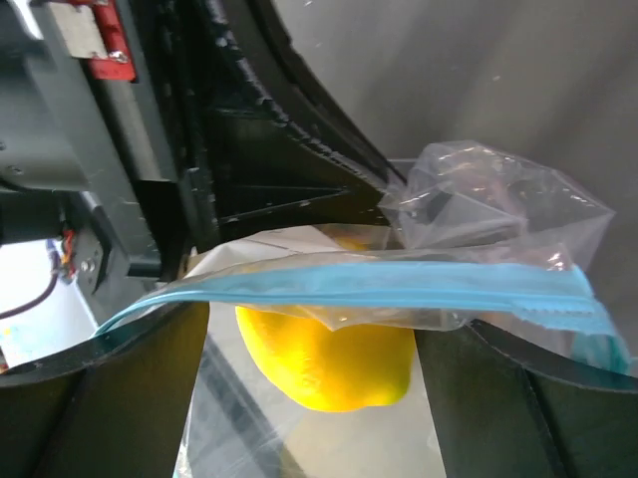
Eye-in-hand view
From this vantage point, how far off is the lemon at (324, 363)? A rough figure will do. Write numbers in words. One hundred thirty-nine millimetres.
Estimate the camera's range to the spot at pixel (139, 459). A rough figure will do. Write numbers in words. Ninety millimetres.
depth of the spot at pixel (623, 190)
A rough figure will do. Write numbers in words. One hundred twenty-three millimetres.
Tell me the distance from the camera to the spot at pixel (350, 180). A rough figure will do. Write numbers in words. One hundred thirty-one millimetres.
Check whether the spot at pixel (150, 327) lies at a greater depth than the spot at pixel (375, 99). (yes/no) No.
